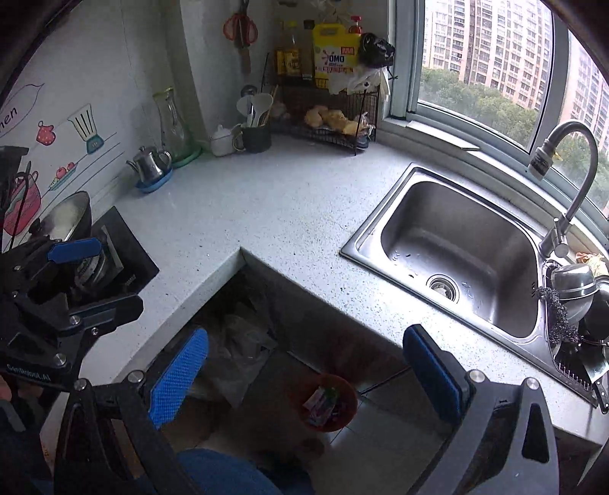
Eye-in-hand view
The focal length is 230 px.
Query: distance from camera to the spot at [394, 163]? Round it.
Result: 0.58 m
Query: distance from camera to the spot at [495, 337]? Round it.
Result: 0.26 m
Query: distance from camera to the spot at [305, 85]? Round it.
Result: 0.59 m
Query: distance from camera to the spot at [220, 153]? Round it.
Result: 0.63 m
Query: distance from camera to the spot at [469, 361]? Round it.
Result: 0.25 m
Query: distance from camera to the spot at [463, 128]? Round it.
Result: 0.53 m
